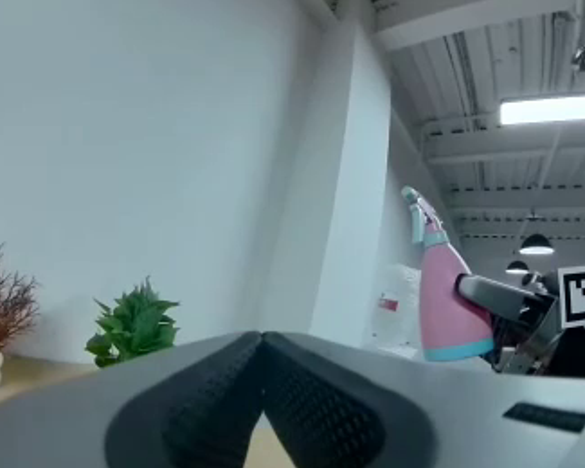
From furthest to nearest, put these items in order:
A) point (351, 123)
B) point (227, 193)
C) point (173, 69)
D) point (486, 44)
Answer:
point (486, 44)
point (351, 123)
point (227, 193)
point (173, 69)

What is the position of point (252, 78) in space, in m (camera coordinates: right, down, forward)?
(-0.215, -0.881, 1.368)

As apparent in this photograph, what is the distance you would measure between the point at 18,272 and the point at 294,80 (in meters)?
1.79

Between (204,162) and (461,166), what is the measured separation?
4.91 m

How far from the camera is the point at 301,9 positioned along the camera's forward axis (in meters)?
1.64

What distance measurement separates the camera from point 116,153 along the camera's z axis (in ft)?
2.89

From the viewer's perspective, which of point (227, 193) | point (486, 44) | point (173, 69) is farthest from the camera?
point (486, 44)

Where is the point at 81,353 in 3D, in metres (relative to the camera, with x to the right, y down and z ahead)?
(-0.750, 0.462, 0.798)

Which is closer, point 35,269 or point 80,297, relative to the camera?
point 35,269

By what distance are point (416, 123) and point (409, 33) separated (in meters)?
1.87

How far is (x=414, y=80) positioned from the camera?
2.87 metres

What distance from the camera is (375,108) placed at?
1883mm

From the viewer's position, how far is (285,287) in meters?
1.54

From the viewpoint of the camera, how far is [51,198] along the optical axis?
28.25 inches

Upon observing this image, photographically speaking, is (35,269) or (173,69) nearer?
(35,269)

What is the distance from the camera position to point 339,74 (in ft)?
5.50

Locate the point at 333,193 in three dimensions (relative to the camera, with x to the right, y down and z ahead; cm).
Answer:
(23.6, -22.7, 152.0)

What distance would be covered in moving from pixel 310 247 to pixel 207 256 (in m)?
0.57

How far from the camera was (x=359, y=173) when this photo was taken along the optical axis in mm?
1699

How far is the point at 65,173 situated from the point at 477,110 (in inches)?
170.10

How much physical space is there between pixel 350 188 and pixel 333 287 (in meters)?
0.60

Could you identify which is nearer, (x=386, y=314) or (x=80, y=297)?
(x=80, y=297)

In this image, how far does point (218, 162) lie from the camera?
4.152ft
